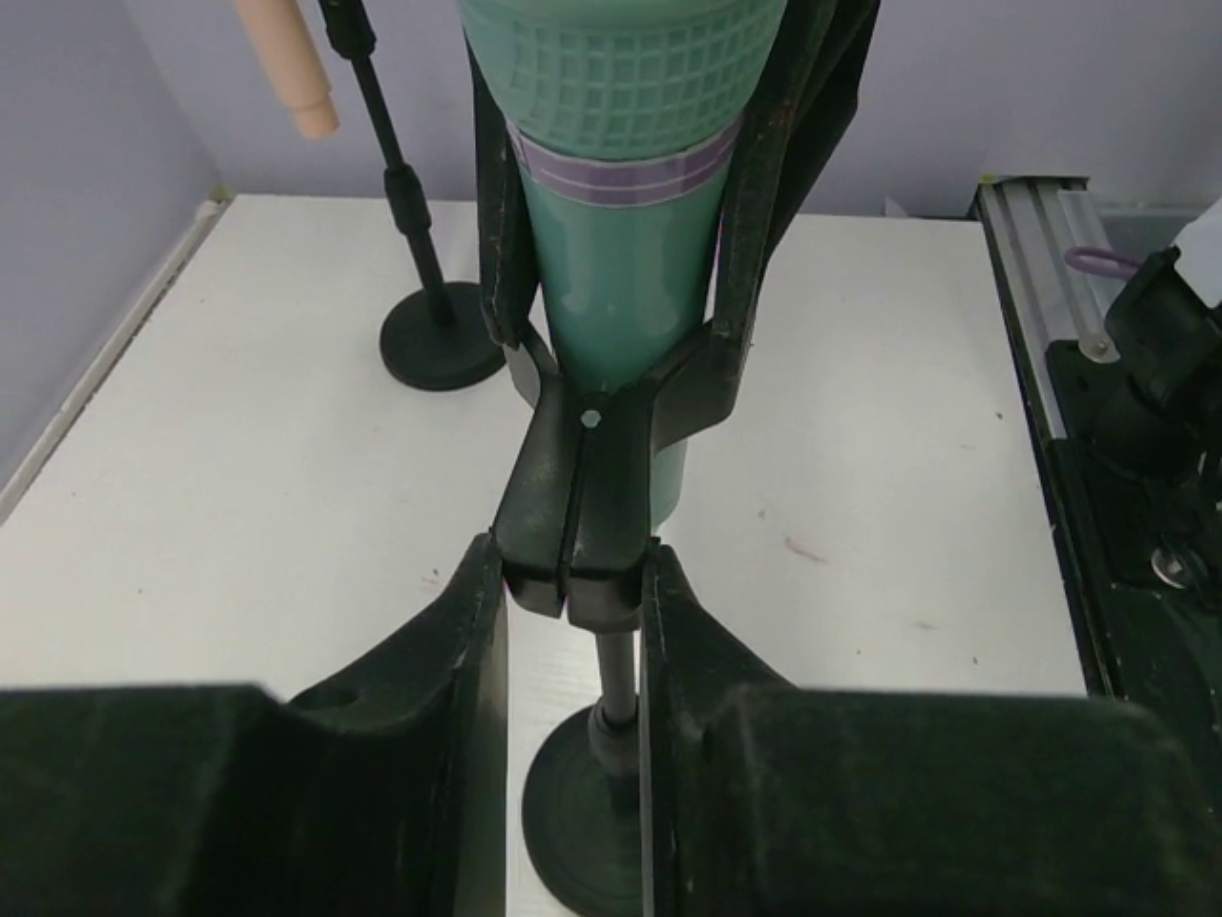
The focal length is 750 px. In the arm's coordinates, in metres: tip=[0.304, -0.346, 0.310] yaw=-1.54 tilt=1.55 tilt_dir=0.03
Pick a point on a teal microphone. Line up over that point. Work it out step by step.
Teal microphone: pixel (621, 96)
Going straight down, the gripper lands at: (584, 561)
Error right in the picture ≈ 0.013 m
Error up in the picture ≈ 0.016 m
Picture right, in the arm's axes = (cos(yaw), sin(yaw)) = (cos(-1.54), sin(-1.54)) = (0.031, -1.000)
Picture up, in the arm's axes = (-sin(yaw), cos(yaw)) = (1.000, 0.031)
Move = error right × picture right + error up × picture up = 0.013 × (0.031, -1.000) + 0.016 × (1.000, 0.031) = (0.016, -0.013) m
New position = tip + move = (0.304, -0.346) + (0.016, -0.013) = (0.320, -0.359) m
Length of the move = √(0.016² + (-0.013)²) = 0.021 m
Already lined up (within 0.02 m)? 0.021 ≥ 0.02, so no
